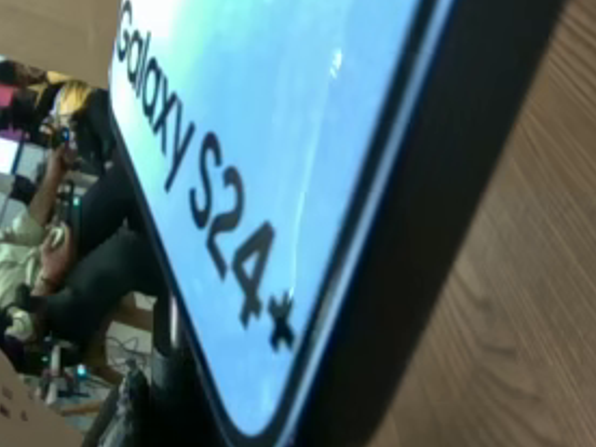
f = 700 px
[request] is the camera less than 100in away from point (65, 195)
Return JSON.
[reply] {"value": true}
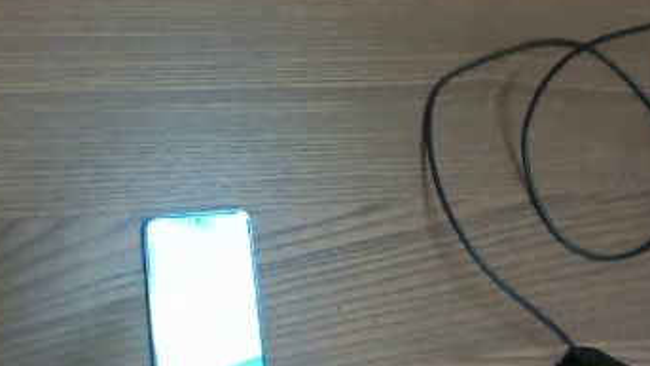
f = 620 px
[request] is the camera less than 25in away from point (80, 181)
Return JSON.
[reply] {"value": true}
